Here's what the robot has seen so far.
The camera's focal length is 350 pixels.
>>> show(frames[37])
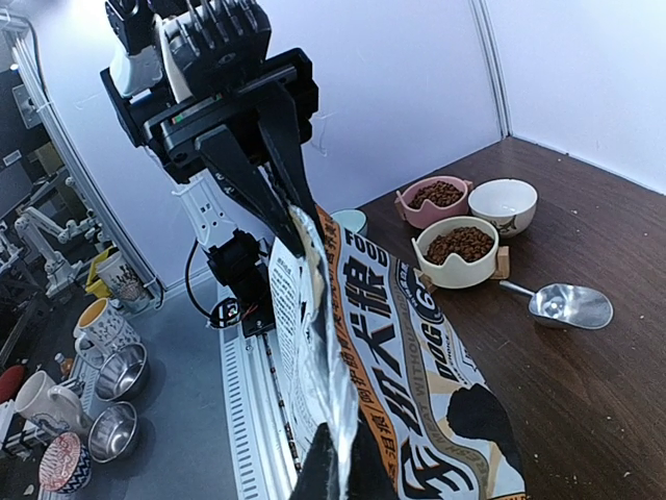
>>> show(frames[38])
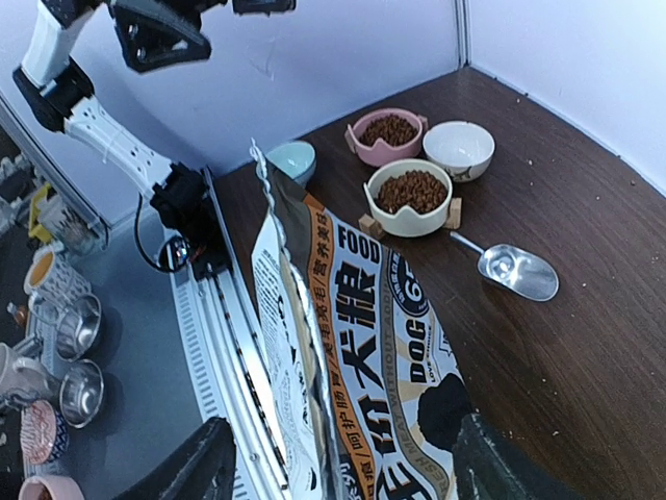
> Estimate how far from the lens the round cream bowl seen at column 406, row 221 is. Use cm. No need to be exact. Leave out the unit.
48
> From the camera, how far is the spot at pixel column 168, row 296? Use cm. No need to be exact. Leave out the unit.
55
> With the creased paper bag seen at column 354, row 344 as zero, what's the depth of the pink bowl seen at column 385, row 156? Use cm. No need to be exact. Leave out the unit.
35
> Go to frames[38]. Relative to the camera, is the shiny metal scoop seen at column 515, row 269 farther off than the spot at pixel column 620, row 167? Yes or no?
No
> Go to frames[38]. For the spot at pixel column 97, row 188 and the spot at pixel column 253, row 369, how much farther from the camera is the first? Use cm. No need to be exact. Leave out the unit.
19
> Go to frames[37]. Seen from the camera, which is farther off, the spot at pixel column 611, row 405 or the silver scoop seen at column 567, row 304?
silver scoop seen at column 567, row 304
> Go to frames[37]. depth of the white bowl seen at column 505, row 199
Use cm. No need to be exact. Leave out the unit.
57
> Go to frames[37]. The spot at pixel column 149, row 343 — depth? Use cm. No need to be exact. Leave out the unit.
64
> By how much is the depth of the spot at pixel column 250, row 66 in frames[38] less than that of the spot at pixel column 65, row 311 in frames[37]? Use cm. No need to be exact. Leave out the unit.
221
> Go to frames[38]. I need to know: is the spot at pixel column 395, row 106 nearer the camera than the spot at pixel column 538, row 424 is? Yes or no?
No
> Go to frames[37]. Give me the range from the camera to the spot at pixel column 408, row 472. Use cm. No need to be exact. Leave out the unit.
14
